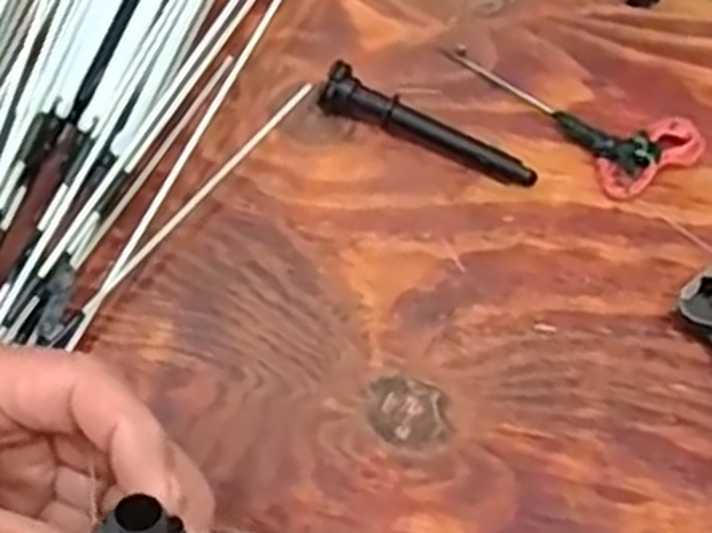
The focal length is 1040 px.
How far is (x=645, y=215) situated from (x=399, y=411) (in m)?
0.133

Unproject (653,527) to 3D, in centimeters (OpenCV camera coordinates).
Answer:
(10.4, 9.2, 36.4)

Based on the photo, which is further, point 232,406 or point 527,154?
point 527,154

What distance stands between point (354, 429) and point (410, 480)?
28mm

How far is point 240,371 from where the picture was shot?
15.23 inches

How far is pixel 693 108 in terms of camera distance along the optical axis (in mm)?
451

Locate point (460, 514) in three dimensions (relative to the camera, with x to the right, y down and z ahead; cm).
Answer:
(3.7, 8.7, 36.4)

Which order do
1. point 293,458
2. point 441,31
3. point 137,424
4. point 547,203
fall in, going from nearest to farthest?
point 137,424
point 293,458
point 547,203
point 441,31

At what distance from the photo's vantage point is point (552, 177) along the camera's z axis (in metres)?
0.430

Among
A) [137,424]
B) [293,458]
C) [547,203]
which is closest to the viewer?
[137,424]

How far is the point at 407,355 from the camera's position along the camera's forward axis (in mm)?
392

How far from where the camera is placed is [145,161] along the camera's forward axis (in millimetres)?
415

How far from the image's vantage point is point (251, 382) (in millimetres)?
386

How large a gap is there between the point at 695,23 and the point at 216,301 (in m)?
0.250

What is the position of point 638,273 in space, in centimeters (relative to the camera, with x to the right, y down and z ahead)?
(11.2, 0.3, 41.1)

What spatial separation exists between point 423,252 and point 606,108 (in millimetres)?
109

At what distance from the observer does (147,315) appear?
15.73 inches

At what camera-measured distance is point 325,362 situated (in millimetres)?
390

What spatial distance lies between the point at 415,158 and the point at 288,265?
7.3cm

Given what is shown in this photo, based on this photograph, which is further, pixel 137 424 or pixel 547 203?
pixel 547 203

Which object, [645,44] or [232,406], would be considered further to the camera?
[645,44]

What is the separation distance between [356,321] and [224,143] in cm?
10.0

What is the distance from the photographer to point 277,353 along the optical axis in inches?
15.39
